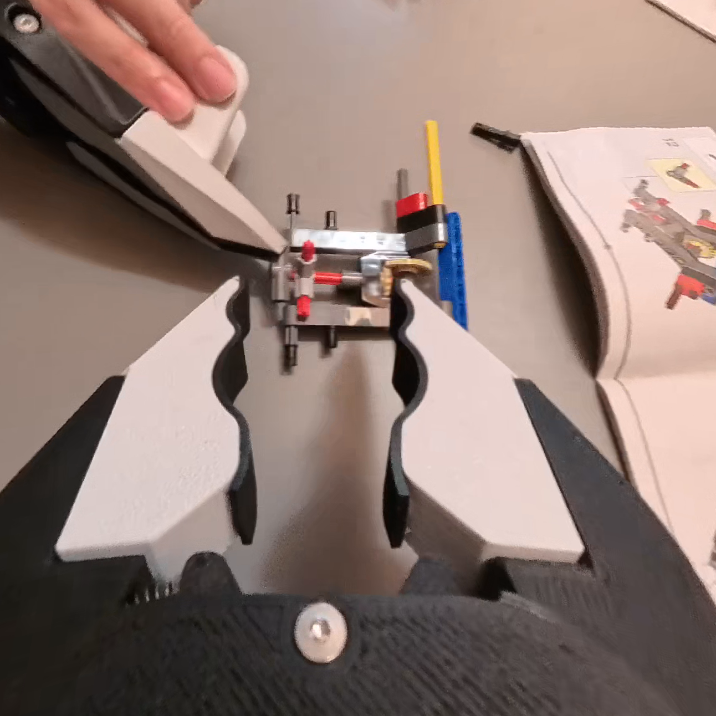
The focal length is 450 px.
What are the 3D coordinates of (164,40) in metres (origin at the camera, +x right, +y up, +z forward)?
(-0.065, 0.108, 0.136)

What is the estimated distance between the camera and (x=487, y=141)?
226mm

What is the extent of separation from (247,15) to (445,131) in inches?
5.29

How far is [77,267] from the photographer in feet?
0.598

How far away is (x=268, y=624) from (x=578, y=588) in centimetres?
4.0

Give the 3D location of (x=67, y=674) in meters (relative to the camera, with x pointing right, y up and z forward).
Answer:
(-0.030, -0.032, 0.047)

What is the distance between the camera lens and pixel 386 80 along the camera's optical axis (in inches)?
9.10

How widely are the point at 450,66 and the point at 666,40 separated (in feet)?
0.430

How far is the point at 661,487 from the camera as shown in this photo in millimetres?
184

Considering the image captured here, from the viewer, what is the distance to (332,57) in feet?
0.759

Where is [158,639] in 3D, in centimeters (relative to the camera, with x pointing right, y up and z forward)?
(-2.2, -3.0, 5.0)

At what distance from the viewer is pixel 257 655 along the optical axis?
0.164 feet

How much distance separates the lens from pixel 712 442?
0.190 meters

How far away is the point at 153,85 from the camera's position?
0.447ft

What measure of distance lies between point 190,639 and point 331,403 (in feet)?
0.428

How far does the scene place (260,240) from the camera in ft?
0.531
